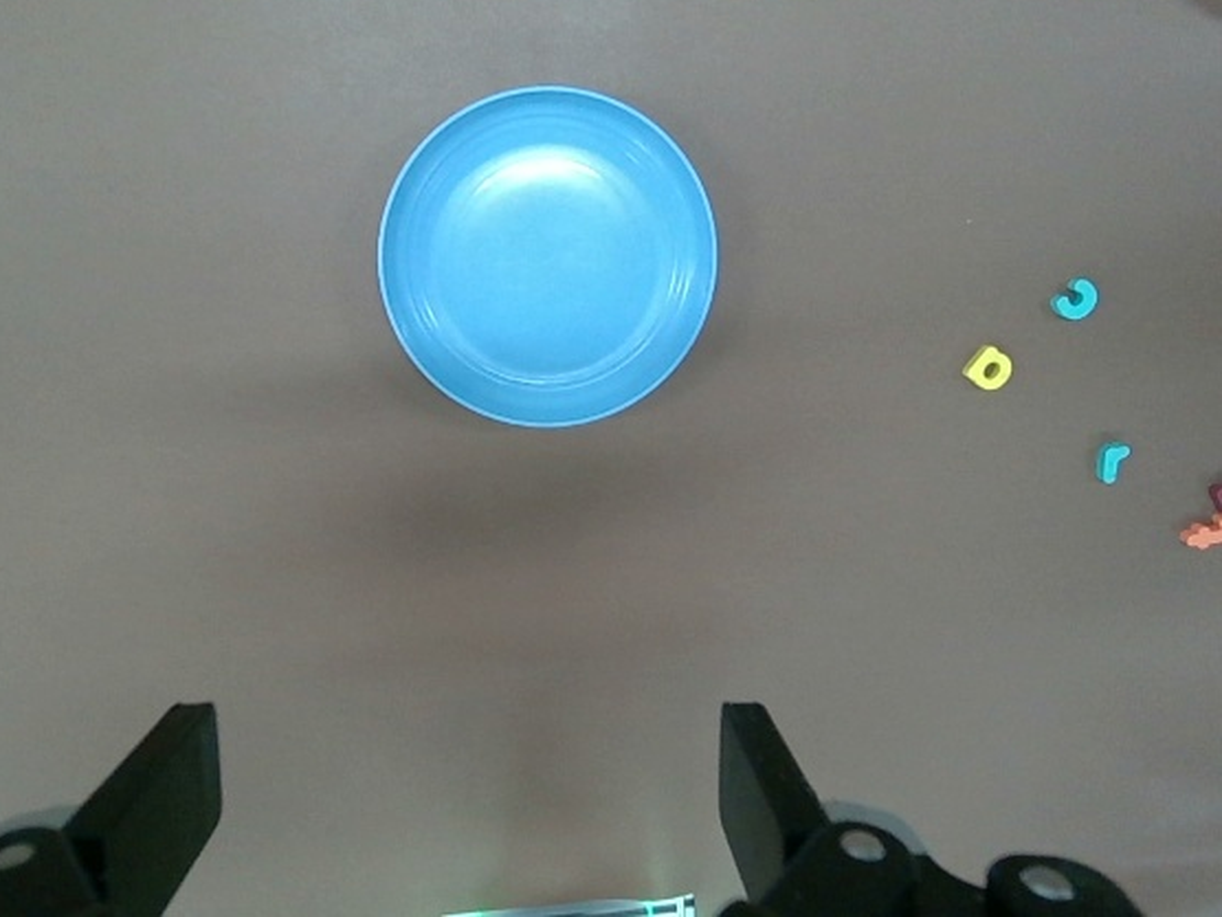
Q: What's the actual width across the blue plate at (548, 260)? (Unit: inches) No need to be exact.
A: 8 in
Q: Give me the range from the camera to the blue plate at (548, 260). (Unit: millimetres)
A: 515 mm
